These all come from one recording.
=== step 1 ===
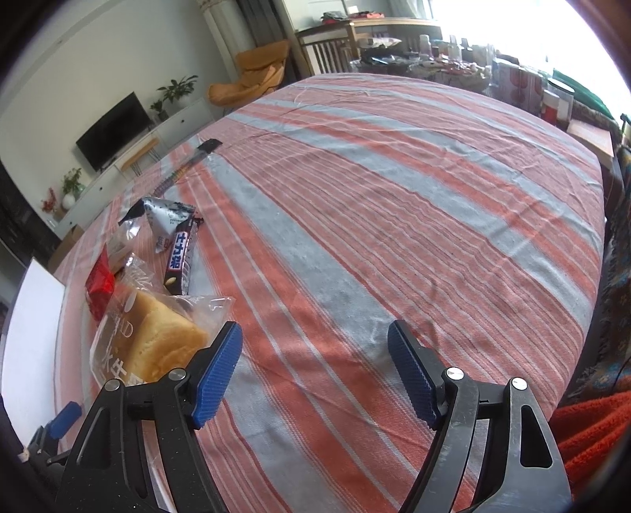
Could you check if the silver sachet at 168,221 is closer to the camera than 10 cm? No.
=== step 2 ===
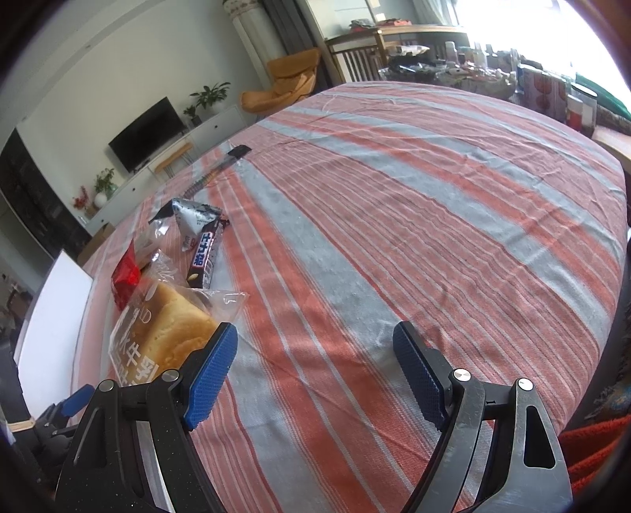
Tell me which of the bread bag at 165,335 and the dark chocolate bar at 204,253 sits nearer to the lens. The bread bag.
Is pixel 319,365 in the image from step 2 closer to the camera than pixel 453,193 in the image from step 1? Yes.
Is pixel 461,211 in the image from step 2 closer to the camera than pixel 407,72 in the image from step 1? Yes.
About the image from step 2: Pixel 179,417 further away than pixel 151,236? No.
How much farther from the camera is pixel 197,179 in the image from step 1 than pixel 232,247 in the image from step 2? 8.2 cm.
